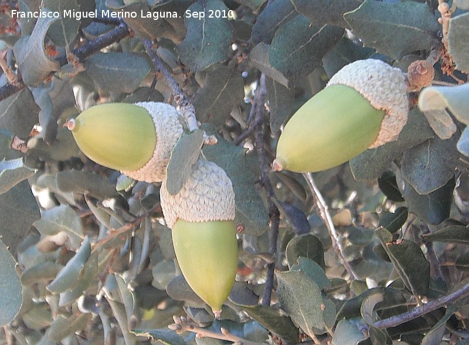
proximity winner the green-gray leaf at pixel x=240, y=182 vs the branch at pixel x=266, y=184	the green-gray leaf
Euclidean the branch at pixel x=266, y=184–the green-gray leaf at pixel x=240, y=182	29 mm
